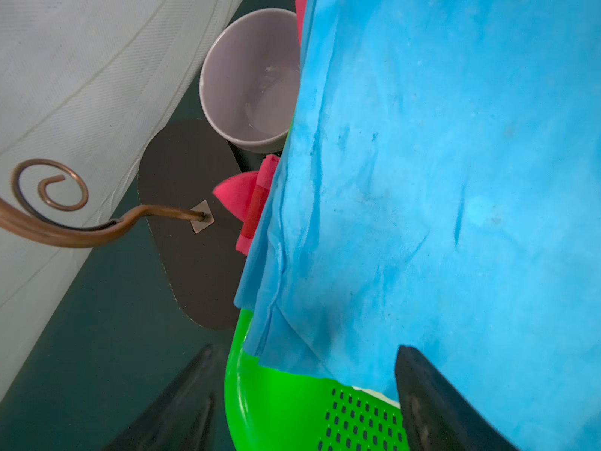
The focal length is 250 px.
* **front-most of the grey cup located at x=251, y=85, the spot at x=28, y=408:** grey cup located at x=251, y=85
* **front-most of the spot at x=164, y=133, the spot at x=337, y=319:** spot at x=337, y=319
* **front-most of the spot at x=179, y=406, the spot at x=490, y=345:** spot at x=179, y=406
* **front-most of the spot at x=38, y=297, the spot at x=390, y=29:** spot at x=390, y=29
